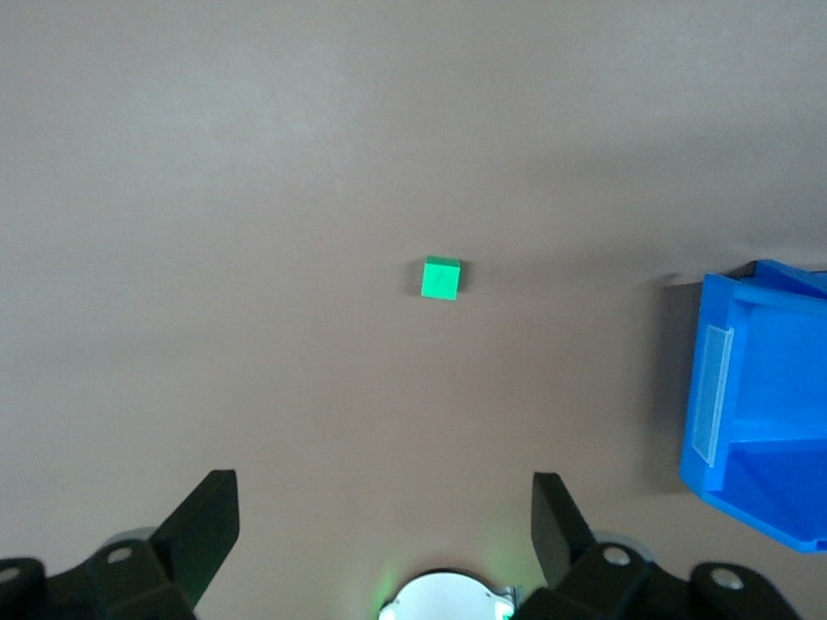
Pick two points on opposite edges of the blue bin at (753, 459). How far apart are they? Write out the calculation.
Actual span ≈ 25.4 cm
Endpoints: (753, 274), (753, 526)
Apparent span = 526 − 274 = 252 px
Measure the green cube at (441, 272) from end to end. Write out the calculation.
Actual span ≈ 4.3 cm
Endpoints: (438, 297), (443, 257)
Apparent span = √((443 − 438)² + (297 − 257)²) = 40 px
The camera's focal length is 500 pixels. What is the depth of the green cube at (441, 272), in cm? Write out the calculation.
Distance = focal length × actual span ÷ apparent span = 500 × 4.3 ÷ 40 = 53.8 cm
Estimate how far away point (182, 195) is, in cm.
52.5
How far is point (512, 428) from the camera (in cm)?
59.6
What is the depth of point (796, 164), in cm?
48.1
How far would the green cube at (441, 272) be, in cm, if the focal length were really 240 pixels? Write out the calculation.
Distance = focal length × actual span ÷ apparent span = 240 × 4.3 ÷ 40 = 25.8 cm
